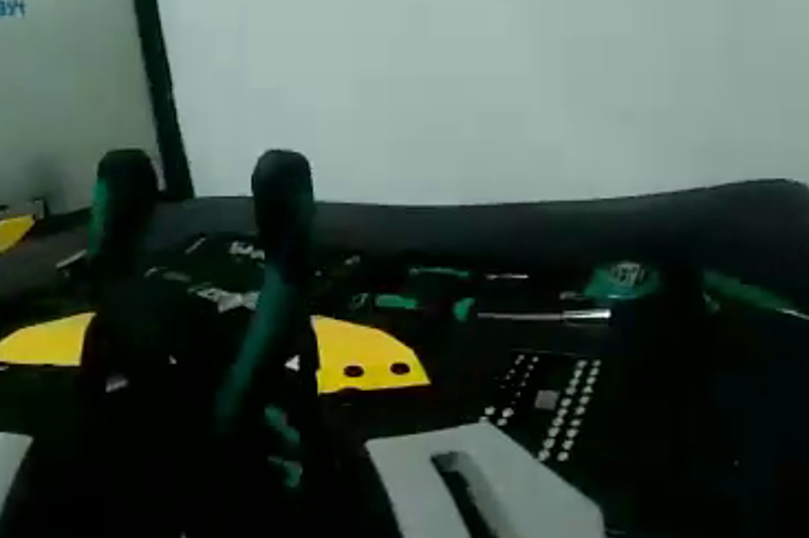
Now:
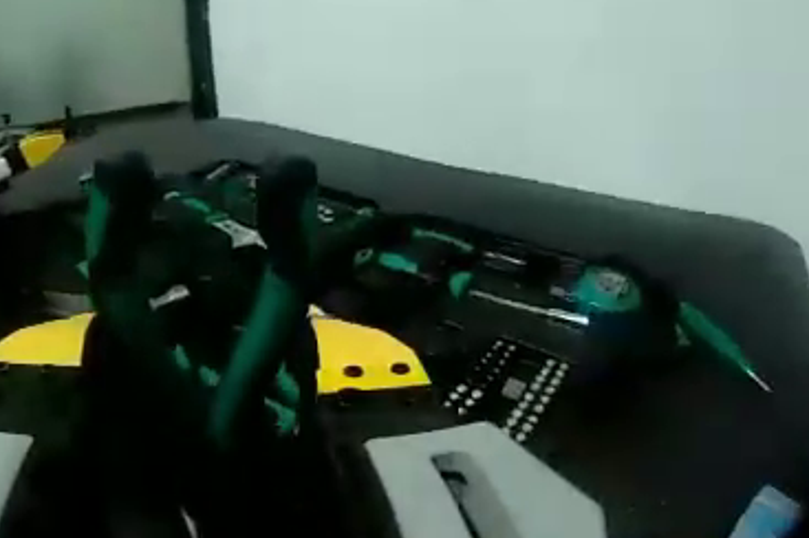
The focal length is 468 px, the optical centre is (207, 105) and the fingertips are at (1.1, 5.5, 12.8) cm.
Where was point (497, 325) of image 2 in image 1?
[513, 340]
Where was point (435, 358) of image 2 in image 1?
[452, 385]
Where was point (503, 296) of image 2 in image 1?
[513, 312]
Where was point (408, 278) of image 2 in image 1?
[409, 315]
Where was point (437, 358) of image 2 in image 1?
[457, 380]
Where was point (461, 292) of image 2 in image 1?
[467, 316]
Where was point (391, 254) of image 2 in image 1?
[387, 296]
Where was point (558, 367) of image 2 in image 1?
[591, 365]
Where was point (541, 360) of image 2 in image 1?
[570, 364]
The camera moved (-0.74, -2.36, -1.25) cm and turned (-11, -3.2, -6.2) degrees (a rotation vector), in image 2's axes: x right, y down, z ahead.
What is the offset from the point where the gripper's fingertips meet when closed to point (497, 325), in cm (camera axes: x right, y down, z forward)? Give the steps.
In image 1: (513, 340)
Lens distortion: too large to triangulate
Estimated depth ≈ 23.1 cm
Right of the camera ≈ 18.4 cm
Down from the camera ≈ 14.0 cm
Offset = (right, down, depth) − fingertips = (18.4, 14.0, 23.1) − (1.1, 5.5, 12.8) = (17.3, 8.5, 10.3) cm
If I closed now, would that point be between the fingertips? no
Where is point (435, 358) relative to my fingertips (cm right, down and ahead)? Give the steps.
In image 1: (452, 385)
Lens distortion: too large to triangulate
Estimated depth ≈ 21.8 cm
Right of the camera ≈ 13.2 cm
Down from the camera ≈ 14.7 cm
Offset = (right, down, depth) − fingertips = (13.2, 14.7, 21.8) − (1.1, 5.5, 12.8) = (12.1, 9.2, 9.0) cm
If I closed now, would that point be between the fingertips? no
